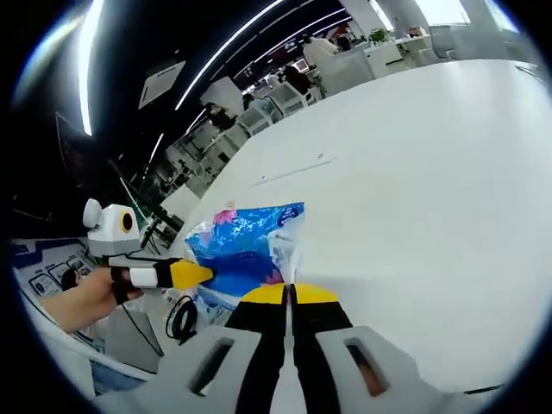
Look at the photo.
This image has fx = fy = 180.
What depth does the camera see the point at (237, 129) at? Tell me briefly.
About 3.406 meters.
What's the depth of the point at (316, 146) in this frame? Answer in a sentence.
I'd estimate 0.494 meters.
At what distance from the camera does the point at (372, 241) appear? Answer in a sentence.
The depth is 0.211 meters.
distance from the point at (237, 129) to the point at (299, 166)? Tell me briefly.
3.390 meters
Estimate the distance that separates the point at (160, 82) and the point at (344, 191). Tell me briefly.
approx 3.817 meters
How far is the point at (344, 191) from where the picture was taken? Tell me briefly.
Maybe 0.304 meters.
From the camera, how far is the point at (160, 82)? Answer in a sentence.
I'd estimate 2.256 meters.
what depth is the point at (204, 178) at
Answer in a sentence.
The depth is 4.689 meters.
